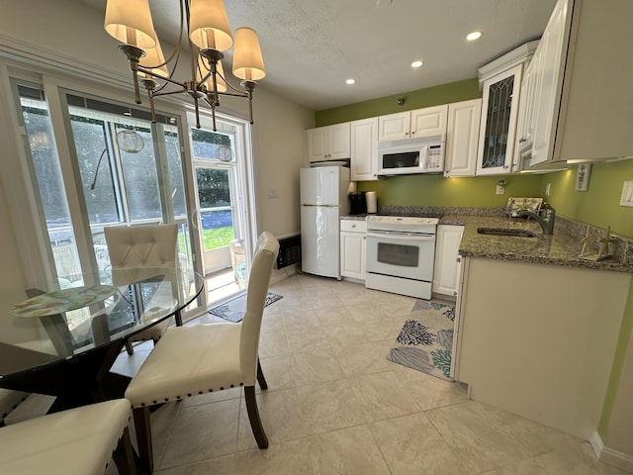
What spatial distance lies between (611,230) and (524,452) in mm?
1204

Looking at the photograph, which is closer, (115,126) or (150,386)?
(150,386)

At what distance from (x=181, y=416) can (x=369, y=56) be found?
3.12 m

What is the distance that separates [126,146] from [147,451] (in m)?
1.98

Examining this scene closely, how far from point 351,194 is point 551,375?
263 centimetres

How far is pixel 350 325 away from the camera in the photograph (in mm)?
2396

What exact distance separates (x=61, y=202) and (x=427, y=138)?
3.34 metres

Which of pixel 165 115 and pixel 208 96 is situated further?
pixel 165 115

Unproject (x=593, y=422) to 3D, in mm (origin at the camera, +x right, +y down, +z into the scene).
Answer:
(1370, 911, 1242)

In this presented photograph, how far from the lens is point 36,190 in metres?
1.58

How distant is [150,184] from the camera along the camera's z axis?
221 cm

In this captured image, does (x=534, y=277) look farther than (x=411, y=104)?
No

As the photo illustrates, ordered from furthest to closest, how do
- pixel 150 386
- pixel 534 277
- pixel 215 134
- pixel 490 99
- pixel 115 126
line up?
pixel 215 134
pixel 490 99
pixel 115 126
pixel 534 277
pixel 150 386

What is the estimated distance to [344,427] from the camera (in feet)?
4.49

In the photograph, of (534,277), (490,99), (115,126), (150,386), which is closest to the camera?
(150,386)

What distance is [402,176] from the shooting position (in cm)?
342

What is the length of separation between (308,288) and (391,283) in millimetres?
1051

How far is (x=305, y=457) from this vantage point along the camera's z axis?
1.21 metres

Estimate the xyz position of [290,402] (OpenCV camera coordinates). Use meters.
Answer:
(-0.16, 1.01, 1.54)

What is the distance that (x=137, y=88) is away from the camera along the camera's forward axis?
985mm

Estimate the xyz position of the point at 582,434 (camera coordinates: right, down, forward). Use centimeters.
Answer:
(135, 100, 128)

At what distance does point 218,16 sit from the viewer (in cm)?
101

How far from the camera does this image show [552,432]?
4.33ft
